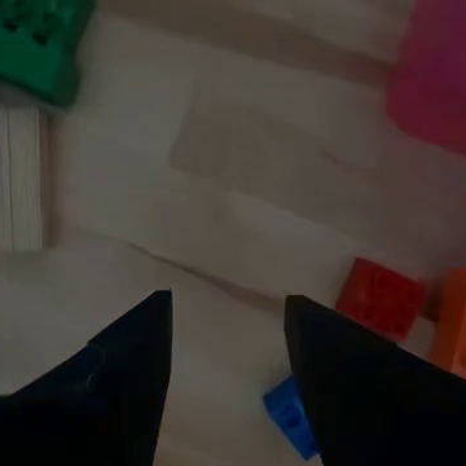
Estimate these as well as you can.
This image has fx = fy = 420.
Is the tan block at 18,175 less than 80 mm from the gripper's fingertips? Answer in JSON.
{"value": false}
